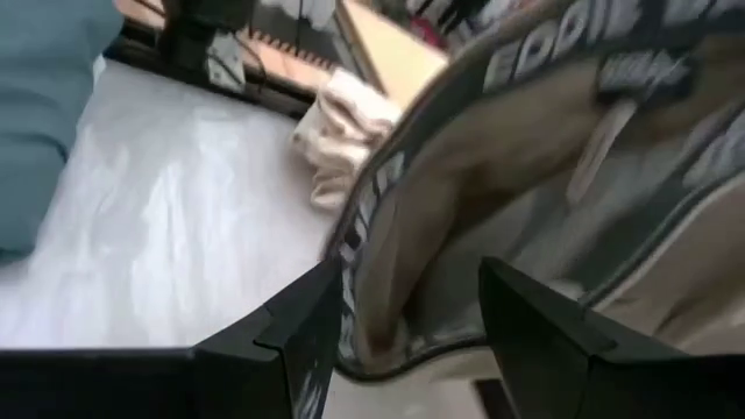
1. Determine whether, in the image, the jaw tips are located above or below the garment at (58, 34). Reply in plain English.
In the image, the jaw tips are below the garment at (58, 34).
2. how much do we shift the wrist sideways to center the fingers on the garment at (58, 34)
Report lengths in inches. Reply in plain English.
Best guess: 10.9 in to the left.
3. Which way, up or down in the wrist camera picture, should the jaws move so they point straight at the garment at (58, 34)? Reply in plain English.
Go up to aim at the garment at (58, 34).
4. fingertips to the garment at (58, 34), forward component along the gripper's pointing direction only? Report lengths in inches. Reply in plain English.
Approximately 9.9 in.
